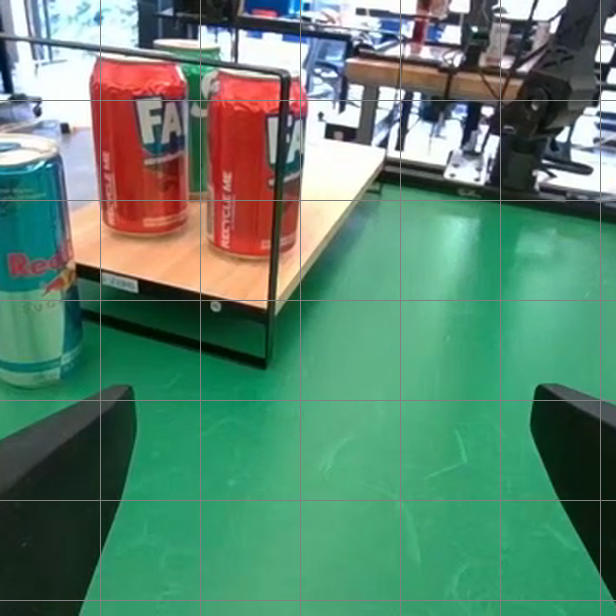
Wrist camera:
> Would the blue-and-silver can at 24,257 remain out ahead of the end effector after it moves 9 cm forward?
yes
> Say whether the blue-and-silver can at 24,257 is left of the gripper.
yes
